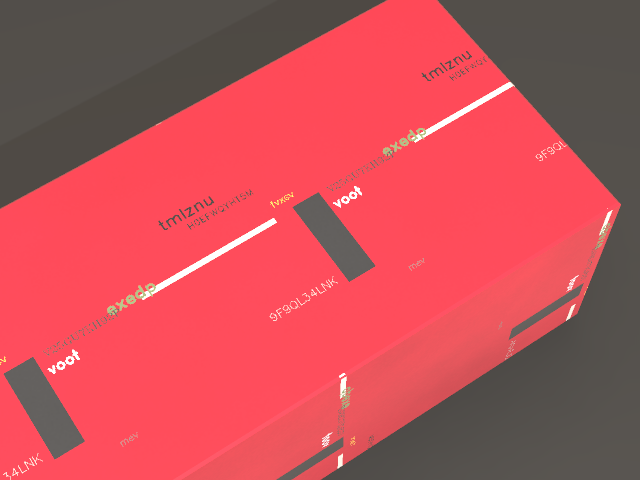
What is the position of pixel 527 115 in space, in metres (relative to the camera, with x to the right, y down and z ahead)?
(0.056, -0.033, 0.353)

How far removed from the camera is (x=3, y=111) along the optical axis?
0.436 metres

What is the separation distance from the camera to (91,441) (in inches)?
12.19

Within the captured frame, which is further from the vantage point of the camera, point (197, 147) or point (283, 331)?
point (197, 147)

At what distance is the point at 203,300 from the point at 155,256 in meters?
0.018

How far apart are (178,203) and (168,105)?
0.104m

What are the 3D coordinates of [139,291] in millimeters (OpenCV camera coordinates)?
(-45, 13, 328)

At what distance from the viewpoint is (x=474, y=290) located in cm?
32.8

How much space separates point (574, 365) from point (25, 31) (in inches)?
8.52

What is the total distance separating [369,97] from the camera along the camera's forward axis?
356 mm

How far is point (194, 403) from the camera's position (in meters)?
0.314

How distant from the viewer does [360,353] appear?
0.320 m

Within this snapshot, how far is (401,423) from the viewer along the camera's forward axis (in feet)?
1.243

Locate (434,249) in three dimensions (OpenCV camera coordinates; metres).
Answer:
(0.029, 0.002, 0.334)

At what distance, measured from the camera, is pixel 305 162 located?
0.346 m

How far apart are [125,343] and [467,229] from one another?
91 millimetres

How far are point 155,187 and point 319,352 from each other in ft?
0.208

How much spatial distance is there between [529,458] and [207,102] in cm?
13.7

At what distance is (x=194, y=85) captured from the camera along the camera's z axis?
441 mm

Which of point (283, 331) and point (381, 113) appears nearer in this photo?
point (283, 331)
